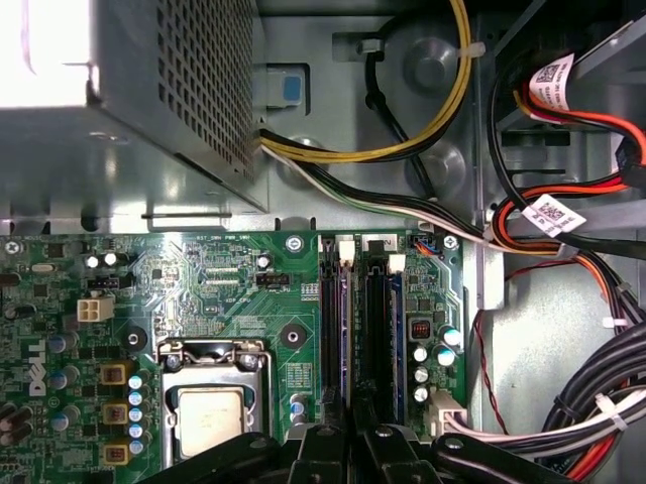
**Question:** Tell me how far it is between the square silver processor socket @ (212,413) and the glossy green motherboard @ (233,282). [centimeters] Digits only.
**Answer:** 6.0

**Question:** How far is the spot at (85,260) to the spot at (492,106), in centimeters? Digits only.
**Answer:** 18.4

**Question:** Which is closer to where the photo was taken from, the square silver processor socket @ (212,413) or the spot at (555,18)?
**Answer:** spot at (555,18)

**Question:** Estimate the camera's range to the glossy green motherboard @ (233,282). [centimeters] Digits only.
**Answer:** 18.7

